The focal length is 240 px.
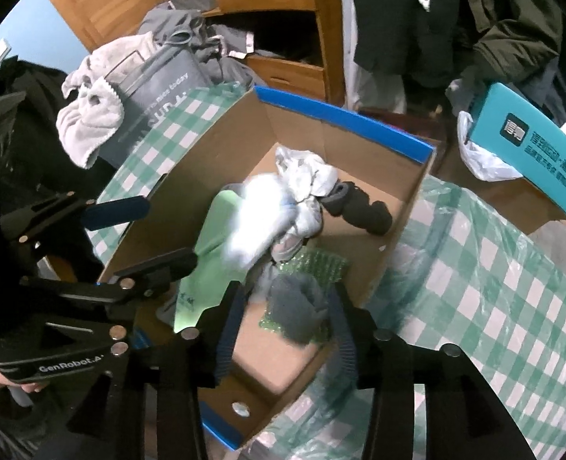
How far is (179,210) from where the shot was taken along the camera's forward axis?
0.897 feet

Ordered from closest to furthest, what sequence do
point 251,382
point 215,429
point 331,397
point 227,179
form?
1. point 215,429
2. point 331,397
3. point 251,382
4. point 227,179

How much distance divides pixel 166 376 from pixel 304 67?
2.703 feet

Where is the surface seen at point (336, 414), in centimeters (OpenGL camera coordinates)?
(5.6, -19.6, -19.9)

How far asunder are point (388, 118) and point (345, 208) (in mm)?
541

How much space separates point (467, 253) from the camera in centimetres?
22.9

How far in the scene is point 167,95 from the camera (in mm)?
462

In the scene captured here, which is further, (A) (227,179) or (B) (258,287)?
(A) (227,179)

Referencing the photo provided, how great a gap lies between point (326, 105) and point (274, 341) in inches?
10.29

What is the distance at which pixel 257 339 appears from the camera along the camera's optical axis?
0.261 m

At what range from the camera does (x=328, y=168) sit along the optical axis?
0.856 ft

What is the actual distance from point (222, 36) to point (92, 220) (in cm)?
91.3

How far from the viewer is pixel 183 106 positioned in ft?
1.486

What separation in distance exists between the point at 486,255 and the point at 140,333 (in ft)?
1.306

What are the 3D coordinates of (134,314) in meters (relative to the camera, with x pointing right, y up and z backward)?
(-0.066, -0.038, -0.089)

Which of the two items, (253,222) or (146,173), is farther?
(146,173)

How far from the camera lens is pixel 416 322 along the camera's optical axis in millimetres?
218

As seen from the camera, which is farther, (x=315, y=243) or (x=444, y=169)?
(x=444, y=169)

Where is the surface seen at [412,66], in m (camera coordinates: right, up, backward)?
(0.268, 0.340, -0.366)

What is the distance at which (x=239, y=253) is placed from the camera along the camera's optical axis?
0.249 metres

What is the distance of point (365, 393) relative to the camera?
0.665 ft

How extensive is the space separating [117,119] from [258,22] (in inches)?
28.92

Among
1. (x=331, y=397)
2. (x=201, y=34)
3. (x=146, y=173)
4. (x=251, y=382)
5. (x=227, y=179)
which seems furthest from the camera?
(x=201, y=34)
